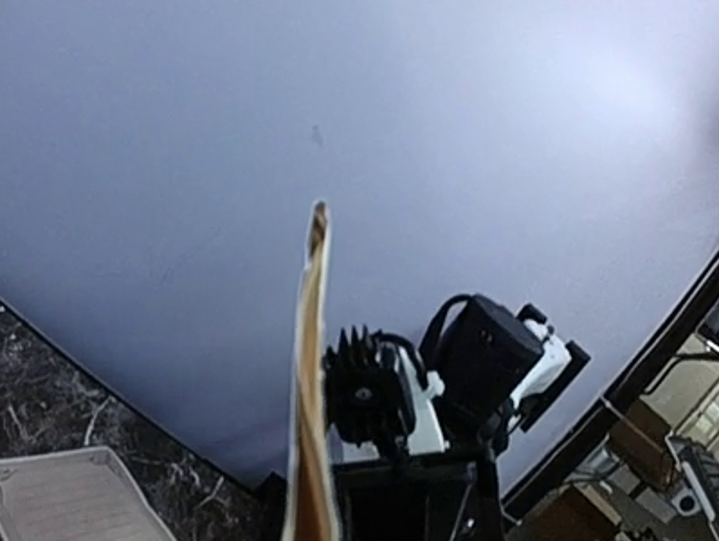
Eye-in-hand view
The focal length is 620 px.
1. how far away is the surface at (60, 458) from the camera in this shot
I need it in m. A rough figure will do.
About 0.54 m.
2. depth of the surface at (557, 217)
I need it in m. A rough figure will do.
That's 0.72 m.
3. Estimate the real-world distance between the surface at (557, 217) and the surface at (350, 40). I need it in m. A rough figure will do.
They're about 0.32 m apart.
4. What's the camera's distance to the surface at (350, 40)? I need it in m. A rough figure will do.
About 0.68 m from the camera.
